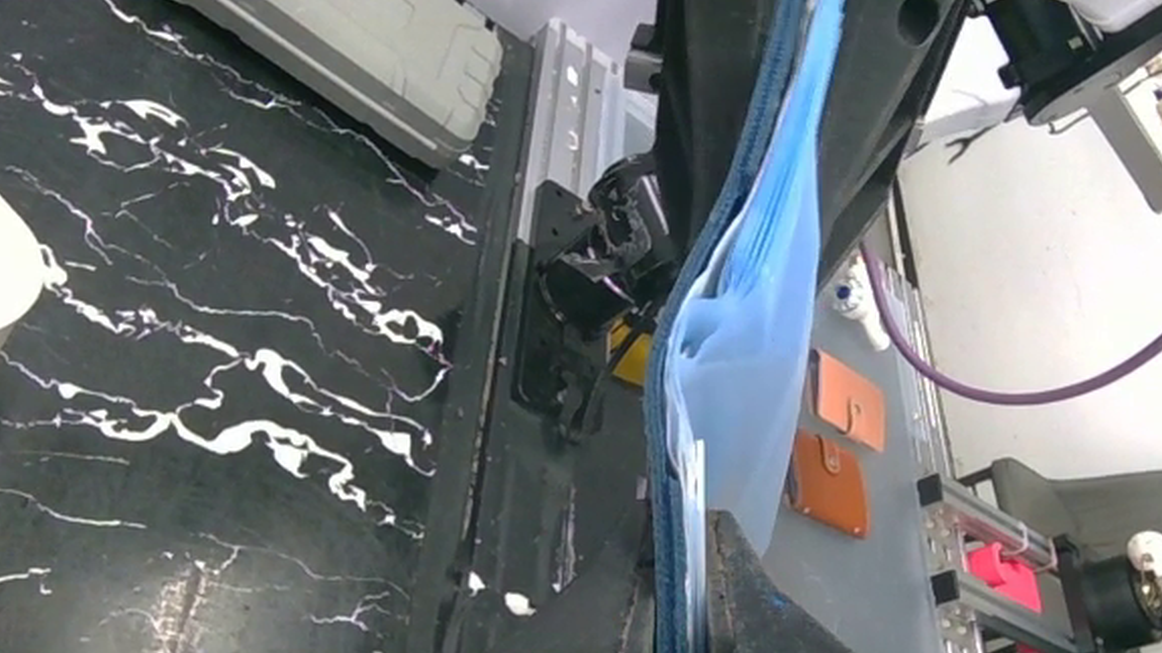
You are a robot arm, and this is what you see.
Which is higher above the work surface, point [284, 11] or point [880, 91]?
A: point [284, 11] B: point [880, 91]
B
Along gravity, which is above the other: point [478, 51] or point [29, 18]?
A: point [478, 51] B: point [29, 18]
A
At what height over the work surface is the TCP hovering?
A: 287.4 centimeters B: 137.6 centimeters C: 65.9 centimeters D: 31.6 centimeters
D
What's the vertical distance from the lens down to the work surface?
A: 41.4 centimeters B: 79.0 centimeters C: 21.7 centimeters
A
